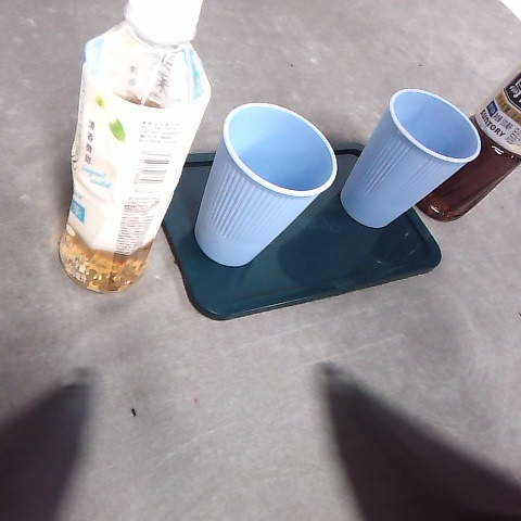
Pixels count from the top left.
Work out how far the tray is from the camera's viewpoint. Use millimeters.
It's 437 mm away.
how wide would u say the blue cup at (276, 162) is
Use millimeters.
Roughly 71 mm.
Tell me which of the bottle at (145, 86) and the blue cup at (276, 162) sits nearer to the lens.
The bottle is closer.
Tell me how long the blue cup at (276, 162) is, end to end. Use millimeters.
About 117 mm.
